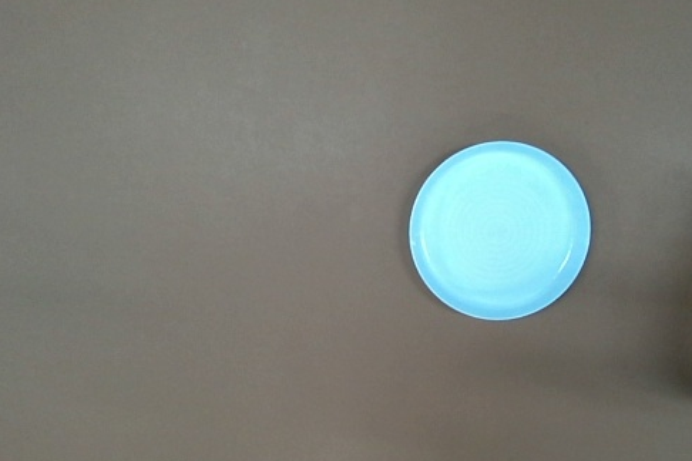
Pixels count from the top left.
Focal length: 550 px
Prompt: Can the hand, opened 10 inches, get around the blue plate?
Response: yes

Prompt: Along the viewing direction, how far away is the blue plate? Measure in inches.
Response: about 23.1 inches

